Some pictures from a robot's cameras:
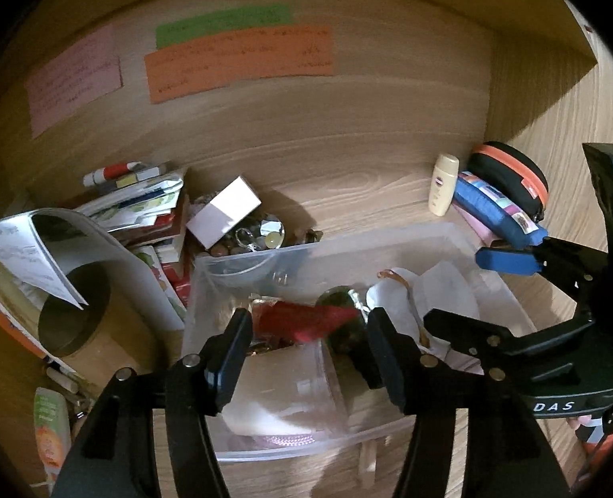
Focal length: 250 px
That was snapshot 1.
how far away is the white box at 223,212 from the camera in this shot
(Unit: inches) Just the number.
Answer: 8.7
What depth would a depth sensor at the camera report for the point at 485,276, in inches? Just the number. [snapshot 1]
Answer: 7.1
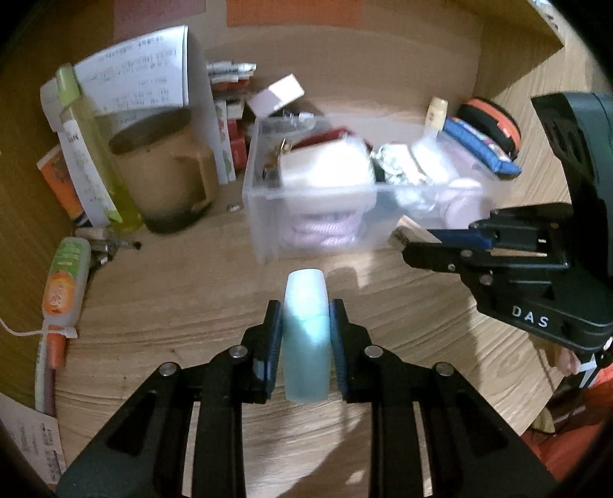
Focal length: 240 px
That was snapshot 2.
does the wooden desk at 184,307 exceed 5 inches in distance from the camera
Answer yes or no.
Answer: Yes.
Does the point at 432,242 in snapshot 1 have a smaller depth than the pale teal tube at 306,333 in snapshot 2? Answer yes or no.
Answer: No.
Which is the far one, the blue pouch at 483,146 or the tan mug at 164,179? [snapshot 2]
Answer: blue pouch
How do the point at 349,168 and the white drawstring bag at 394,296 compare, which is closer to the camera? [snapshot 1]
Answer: white drawstring bag at 394,296
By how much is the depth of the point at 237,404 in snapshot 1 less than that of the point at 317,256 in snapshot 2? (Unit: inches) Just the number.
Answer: 3.9
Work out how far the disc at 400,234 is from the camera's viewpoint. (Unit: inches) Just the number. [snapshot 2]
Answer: 6.3
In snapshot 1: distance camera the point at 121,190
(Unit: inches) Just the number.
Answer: 6.9
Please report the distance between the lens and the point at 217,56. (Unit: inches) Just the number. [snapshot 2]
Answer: 9.4
